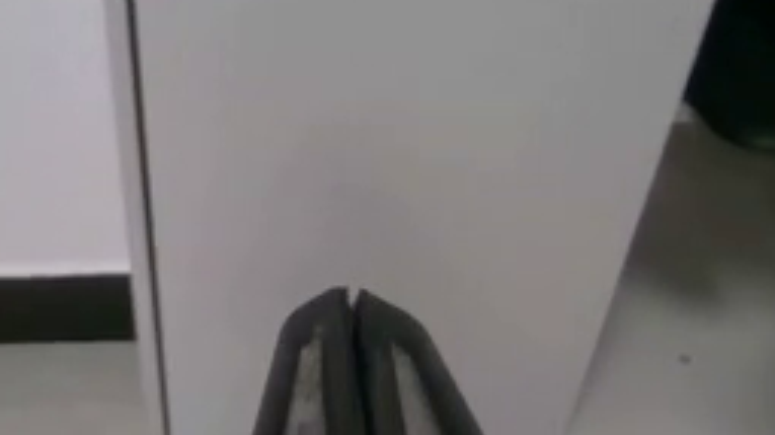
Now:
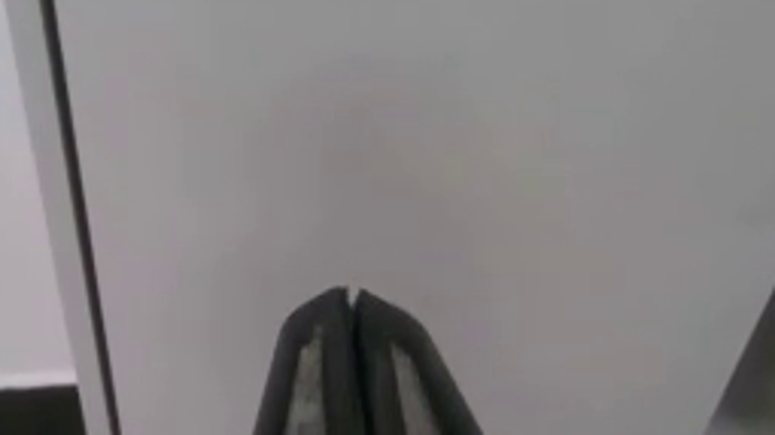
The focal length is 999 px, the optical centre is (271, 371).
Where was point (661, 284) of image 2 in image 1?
[593, 102]
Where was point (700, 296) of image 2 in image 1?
[624, 114]
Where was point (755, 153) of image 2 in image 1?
out of view
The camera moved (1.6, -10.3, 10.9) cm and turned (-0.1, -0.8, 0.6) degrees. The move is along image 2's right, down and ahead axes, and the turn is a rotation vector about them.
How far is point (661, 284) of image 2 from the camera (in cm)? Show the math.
In image 1: (593, 102)
Lens distortion: small
Without the rotation = (593, 102) rotated by (0.1, 0.8, -0.6) degrees = (606, 95)
Disparity in y = 95 - 284 = -189 px
Pixels from centre = 95 - 371 = -276 px
Depth = (focal length * move down - pixels from centre * move ahead) / disparity = (999 * (-10.3) - (-276) * 10.9) / (-189) = (-10289.7 - (-3008.4)) / (-189) = -7281.3 / (-189) = 38.5 cm
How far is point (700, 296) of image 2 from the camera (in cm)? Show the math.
In image 1: (624, 114)
Lens distortion: small
Without the rotation = (624, 114) rotated by (0.1, 0.8, -0.6) degrees = (637, 107)
Disparity in y = 107 - 296 = -189 px
Pixels from centre = 107 - 371 = -264 px
Depth = (focal length * move down - pixels from centre * move ahead) / disparity = (999 * (-10.3) - (-264) * 10.9) / (-189) = (-10289.7 - (-2877.6)) / (-189) = -7412.1 / (-189) = 39.2 cm
